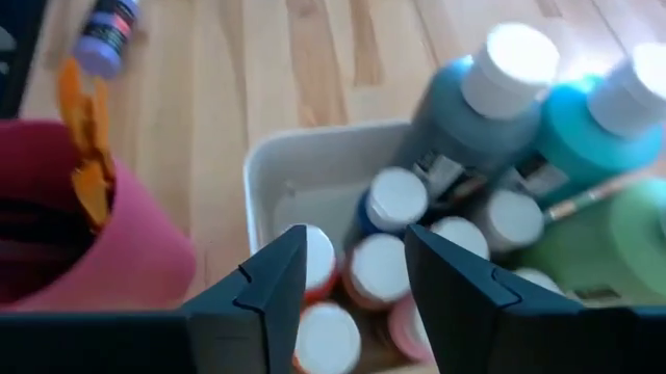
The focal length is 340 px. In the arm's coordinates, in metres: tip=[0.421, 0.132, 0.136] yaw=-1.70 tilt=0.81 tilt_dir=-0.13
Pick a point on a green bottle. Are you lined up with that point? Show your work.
Green bottle: at (599, 250)
Spot straight below the gripper: (356, 269)
Error right in the image ≈ 0.094 m
Error up in the image ≈ 0.002 m
Image right, in the arm's axes = (cos(yaw), sin(yaw)) = (cos(-1.70), sin(-1.70)) = (-0.129, -0.992)
Image up, in the arm's axes = (-sin(yaw), cos(yaw)) = (0.992, -0.129)
Move = error right * image right + error up * image up = 0.094 * (-0.129, -0.992) + 0.002 * (0.992, -0.129) = (-0.010, -0.094) m
Goal = tip + move = (0.421, 0.132) + (-0.010, -0.094) = (0.411, 0.038) m
Length of the move = sqrt((-0.010)^2 + (-0.094)^2) = 0.095 m
Lined up (within 0.02 m)? 0.095 >= 0.02, so no
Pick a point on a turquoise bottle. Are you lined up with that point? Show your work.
Turquoise bottle: at (605, 112)
Spot straight below the gripper: (356, 269)
Error right in the image ≈ 0.096 m
Error up in the image ≈ 0.052 m
Image right, in the arm's axes = (cos(yaw), sin(yaw)) = (cos(-1.70), sin(-1.70)) = (-0.129, -0.992)
Image up, in the arm's axes = (-sin(yaw), cos(yaw)) = (0.992, -0.129)
Move = error right * image right + error up * image up = 0.096 * (-0.129, -0.992) + 0.052 * (0.992, -0.129) = (0.039, -0.102) m
Goal = tip + move = (0.421, 0.132) + (0.039, -0.102) = (0.460, 0.030) m
Length of the move = sqrt(0.039^2 + (-0.102)^2) = 0.109 m
Lined up (within 0.02 m)? 0.109 >= 0.02, so no
